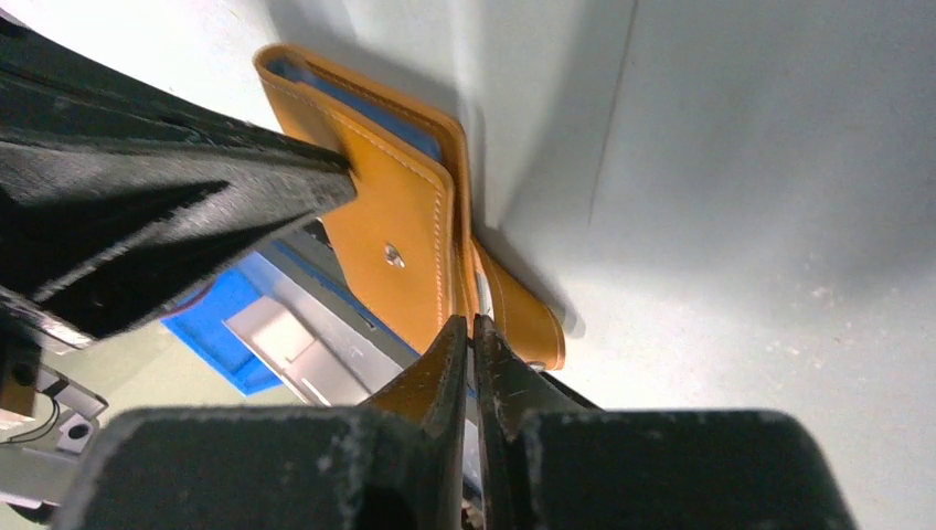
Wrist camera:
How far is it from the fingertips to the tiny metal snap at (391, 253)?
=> 3.6 cm
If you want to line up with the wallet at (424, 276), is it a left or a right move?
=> left
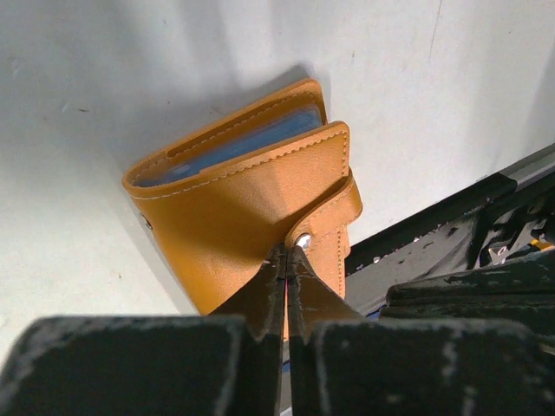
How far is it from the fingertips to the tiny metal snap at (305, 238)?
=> 1.0 cm
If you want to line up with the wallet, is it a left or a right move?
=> left
